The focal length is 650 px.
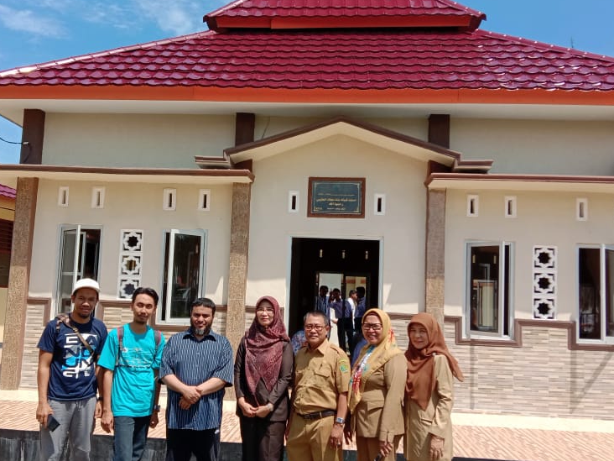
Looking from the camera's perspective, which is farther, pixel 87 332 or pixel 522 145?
pixel 522 145

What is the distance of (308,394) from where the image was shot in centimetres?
453

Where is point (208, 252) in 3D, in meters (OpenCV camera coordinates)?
(-1.24, 0.27, 8.12)

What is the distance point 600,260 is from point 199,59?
568cm

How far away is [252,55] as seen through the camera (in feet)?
29.0

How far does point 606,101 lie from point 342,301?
17.4 feet

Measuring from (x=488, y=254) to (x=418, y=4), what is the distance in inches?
161

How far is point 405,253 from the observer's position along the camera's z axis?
26.2 feet

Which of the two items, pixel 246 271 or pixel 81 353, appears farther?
pixel 246 271

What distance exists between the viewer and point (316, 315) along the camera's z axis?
458 cm

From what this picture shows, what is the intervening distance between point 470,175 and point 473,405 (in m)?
2.69

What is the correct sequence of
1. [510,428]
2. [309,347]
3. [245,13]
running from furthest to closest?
[245,13] → [510,428] → [309,347]

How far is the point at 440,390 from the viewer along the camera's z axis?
4.35m

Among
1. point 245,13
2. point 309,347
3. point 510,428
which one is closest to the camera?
point 309,347

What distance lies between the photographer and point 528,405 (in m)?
7.69

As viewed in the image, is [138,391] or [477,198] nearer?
[138,391]

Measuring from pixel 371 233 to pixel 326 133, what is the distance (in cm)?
135

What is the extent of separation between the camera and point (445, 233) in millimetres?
7958

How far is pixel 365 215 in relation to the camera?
807 centimetres

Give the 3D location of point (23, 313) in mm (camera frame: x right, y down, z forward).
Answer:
(-3605, 1057, 8124)

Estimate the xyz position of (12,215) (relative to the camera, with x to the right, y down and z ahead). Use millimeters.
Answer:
(-7127, -366, 15421)

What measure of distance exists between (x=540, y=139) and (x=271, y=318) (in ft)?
17.0

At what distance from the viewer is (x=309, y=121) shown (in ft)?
27.8
